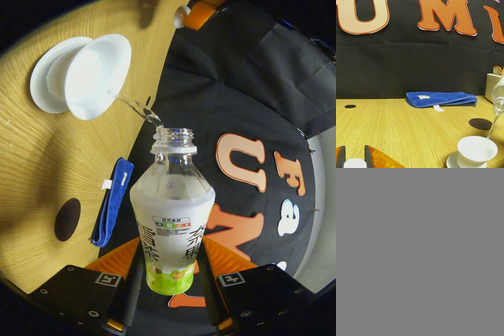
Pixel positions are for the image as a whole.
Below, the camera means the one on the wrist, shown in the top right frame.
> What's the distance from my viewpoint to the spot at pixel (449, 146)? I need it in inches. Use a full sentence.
From where the picture was taken, the spot at pixel (449, 146) is about 11.8 in away.
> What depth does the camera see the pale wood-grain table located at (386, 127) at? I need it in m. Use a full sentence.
In camera coordinates, the pale wood-grain table located at (386, 127) has a depth of 0.387 m.
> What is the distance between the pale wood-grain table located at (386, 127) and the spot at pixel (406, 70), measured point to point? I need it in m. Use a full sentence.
As the crow flies, the pale wood-grain table located at (386, 127) to the spot at pixel (406, 70) is 0.396 m.
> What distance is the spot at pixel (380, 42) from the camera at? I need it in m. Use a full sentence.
In this image, the depth of the spot at pixel (380, 42) is roughly 0.641 m.
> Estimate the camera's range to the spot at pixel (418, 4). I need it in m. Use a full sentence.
The spot at pixel (418, 4) is at a depth of 0.634 m.
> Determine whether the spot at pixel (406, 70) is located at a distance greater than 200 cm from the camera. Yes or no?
No
